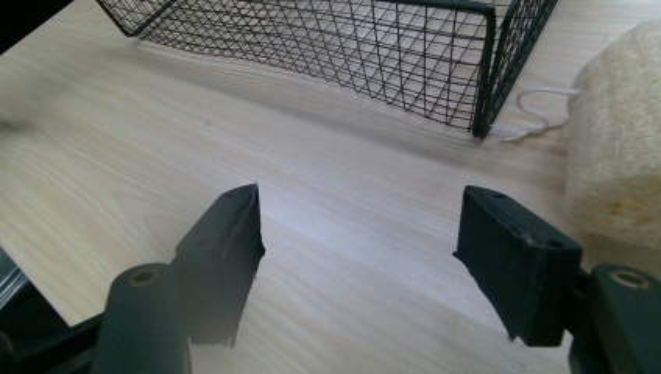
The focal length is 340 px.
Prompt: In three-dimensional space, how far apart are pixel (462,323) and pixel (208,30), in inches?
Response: 13.1

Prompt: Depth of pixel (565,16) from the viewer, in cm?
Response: 22.1

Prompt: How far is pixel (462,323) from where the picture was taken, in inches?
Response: 5.6

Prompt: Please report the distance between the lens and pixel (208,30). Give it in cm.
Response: 33.1

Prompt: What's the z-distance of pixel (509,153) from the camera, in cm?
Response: 18.0

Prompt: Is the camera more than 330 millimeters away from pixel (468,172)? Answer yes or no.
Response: No

